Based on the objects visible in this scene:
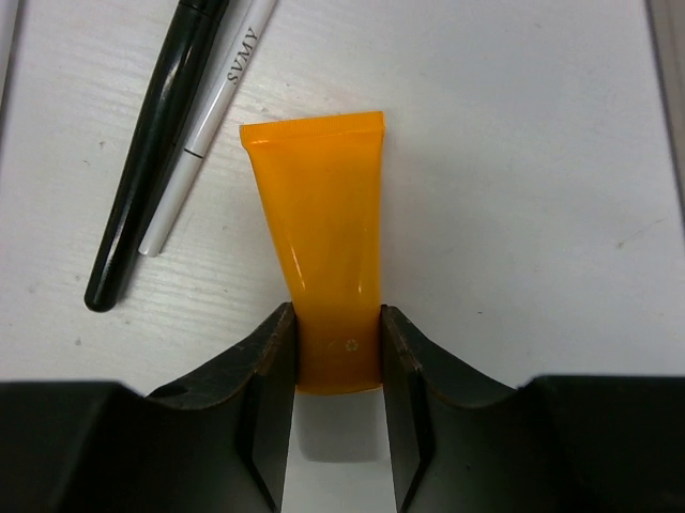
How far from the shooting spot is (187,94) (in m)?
0.139

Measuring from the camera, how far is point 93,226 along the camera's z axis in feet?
0.493

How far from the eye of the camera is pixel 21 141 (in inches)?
5.67

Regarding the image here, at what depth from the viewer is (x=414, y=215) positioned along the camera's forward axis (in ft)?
0.520

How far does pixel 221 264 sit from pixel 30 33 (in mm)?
98

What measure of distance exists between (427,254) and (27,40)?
0.514 feet

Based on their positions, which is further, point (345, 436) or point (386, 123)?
point (345, 436)

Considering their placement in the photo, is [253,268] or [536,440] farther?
[253,268]

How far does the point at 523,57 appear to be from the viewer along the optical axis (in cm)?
15.2

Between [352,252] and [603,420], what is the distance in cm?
10.8

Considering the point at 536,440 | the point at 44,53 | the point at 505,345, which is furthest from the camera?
the point at 505,345

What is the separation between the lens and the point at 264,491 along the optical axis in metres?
0.083

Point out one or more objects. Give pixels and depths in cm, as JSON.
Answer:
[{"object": "black brush", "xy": [151, 182], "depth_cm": 14.3}, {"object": "orange tube", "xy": [321, 235], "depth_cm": 13.6}, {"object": "white pencil", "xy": [221, 103], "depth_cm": 14.5}]

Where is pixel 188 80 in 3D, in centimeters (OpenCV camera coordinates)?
(-4.9, -5.7, 13.7)

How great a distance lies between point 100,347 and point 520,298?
16.4 cm

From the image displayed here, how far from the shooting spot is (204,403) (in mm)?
64

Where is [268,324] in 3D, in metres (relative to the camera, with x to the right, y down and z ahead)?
(-0.020, 0.020, 0.120)

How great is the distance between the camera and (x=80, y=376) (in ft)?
0.521
